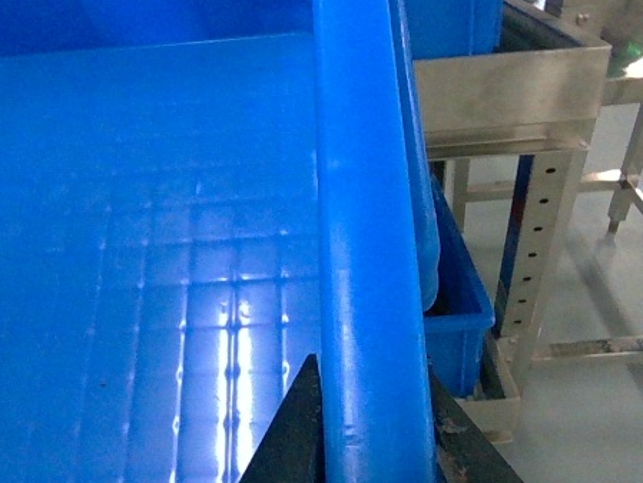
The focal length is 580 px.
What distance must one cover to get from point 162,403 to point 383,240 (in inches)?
6.92

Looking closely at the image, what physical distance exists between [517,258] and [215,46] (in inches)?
27.32

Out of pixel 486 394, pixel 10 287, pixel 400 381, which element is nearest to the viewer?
pixel 400 381

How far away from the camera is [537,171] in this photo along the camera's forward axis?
77.8 cm

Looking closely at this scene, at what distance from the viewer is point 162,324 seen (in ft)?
0.820

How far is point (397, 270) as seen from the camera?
89mm

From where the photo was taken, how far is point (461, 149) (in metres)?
0.597

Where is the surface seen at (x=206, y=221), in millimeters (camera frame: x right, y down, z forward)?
(-54, -10, 270)

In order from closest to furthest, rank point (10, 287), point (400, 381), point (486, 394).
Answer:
point (400, 381) < point (10, 287) < point (486, 394)

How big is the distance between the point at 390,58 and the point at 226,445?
171 mm

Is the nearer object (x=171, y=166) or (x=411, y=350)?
(x=411, y=350)

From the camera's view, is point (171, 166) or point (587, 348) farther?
point (587, 348)

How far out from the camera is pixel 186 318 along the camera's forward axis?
0.822 feet

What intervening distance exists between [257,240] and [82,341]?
0.088m

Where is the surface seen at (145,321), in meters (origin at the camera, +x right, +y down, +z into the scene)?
(-0.078, 0.035, 0.251)

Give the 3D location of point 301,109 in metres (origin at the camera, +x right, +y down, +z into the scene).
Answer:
(-0.010, -0.067, 0.292)

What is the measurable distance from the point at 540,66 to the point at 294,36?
0.317 metres

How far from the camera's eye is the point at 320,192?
97 mm

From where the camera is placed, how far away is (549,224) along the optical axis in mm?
836

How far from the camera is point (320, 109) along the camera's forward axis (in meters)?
0.102

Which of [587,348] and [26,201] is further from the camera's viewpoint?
[587,348]

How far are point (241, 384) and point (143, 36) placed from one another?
19.5cm

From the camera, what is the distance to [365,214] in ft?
0.304
